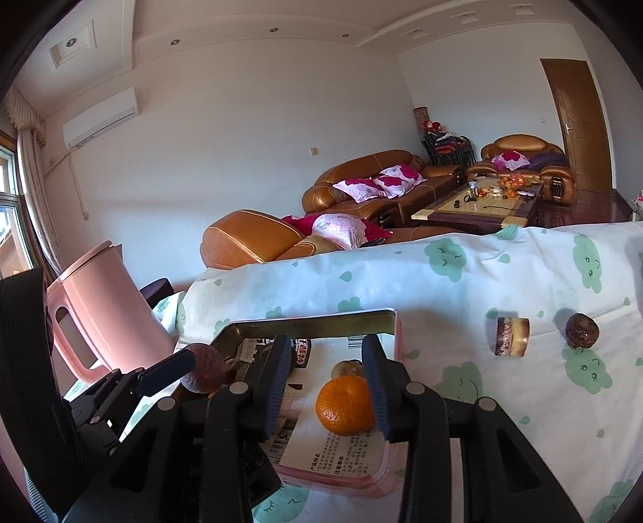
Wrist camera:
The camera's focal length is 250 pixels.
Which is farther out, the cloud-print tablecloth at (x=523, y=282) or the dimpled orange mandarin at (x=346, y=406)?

It would be the cloud-print tablecloth.

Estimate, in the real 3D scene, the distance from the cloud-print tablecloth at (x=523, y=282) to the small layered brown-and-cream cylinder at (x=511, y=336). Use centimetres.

That's roughly 6.9 cm.

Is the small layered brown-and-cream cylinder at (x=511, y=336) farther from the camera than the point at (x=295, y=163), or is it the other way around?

The point at (x=295, y=163).

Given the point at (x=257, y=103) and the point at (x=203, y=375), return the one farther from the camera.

The point at (x=257, y=103) is further away.

